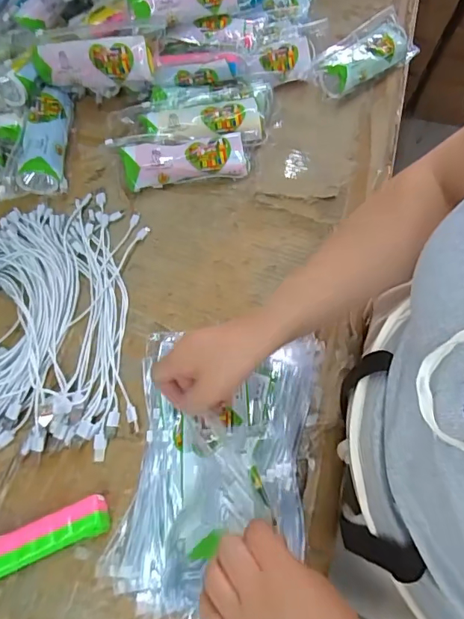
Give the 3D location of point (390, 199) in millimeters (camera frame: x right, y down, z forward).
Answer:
(139, -98, 384)

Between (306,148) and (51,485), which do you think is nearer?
(51,485)

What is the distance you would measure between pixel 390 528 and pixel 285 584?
8.1 centimetres

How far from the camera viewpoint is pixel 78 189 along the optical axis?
62.2 cm

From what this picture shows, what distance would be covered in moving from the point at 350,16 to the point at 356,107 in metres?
0.193

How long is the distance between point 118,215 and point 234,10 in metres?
0.362

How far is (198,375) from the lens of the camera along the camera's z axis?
0.420 meters

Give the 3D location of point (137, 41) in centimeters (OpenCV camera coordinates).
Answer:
(-12.3, -34.6, 53.4)

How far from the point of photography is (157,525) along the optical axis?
50.4 centimetres

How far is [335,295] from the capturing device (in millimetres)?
407

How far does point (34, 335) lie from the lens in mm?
531

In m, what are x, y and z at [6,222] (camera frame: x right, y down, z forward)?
(-0.293, -0.118, 0.589)

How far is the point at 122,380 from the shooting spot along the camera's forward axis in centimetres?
54.4

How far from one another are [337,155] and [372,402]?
1.329 ft

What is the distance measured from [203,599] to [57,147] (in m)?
0.533

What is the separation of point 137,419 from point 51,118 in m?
0.426

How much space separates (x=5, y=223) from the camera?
588 mm

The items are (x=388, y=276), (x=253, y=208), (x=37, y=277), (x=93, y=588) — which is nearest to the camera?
(x=388, y=276)

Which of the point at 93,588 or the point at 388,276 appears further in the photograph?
the point at 93,588

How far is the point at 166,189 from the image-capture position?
0.625 metres

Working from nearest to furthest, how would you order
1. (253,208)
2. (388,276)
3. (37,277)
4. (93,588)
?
1. (388,276)
2. (93,588)
3. (37,277)
4. (253,208)

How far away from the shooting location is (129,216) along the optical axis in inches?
23.91

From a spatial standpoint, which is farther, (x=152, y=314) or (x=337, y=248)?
(x=152, y=314)
